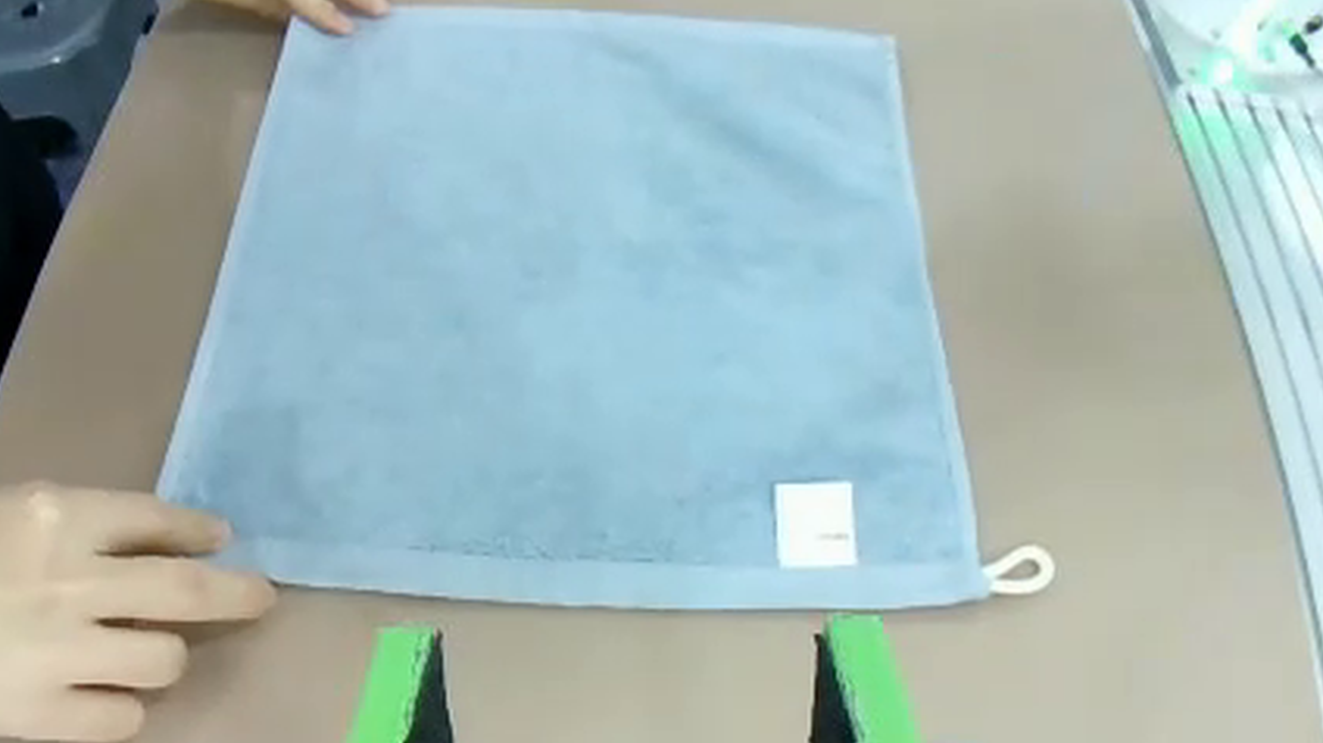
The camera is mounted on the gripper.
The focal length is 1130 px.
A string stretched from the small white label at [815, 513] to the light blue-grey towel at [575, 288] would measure 150 mm.
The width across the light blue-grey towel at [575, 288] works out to 333 mm.
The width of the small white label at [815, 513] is 31 mm.
